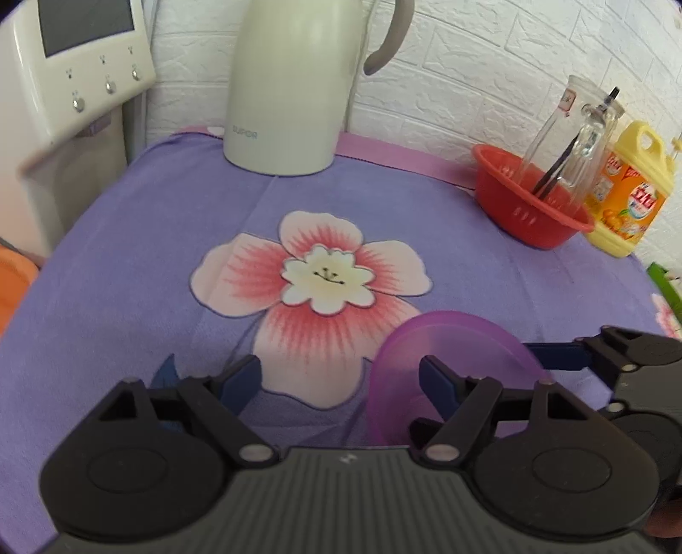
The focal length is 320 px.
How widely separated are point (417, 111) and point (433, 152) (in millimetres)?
68

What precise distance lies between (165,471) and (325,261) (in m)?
0.185

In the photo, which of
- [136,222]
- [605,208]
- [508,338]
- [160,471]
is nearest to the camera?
[160,471]

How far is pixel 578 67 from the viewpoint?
30.2 centimetres

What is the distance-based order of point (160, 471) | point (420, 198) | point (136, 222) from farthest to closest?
point (420, 198), point (136, 222), point (160, 471)

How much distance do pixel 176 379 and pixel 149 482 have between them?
10.6 cm

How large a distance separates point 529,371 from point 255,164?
29.0cm

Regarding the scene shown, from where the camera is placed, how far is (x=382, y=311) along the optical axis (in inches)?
8.07

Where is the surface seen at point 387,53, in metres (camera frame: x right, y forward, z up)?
(0.032, 0.230, 0.206)

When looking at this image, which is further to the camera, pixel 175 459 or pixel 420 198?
pixel 420 198

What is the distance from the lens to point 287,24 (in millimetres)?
200

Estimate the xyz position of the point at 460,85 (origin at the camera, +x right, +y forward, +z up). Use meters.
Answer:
(0.147, 0.353, 0.268)

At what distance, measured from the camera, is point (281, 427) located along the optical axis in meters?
0.137

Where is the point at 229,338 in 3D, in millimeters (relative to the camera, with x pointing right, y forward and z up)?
(-66, 163, -30)

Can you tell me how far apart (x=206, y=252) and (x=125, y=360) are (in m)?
0.095

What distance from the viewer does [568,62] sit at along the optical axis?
0.299 meters

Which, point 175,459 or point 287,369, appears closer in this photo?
point 175,459

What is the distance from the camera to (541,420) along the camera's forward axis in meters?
0.066

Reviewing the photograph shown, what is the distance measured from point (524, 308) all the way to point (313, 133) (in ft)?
0.832

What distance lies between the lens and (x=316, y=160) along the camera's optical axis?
12.31 inches

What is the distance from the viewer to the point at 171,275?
0.593 ft

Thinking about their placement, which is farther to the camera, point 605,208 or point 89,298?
point 605,208

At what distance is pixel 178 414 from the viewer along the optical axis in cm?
8.2
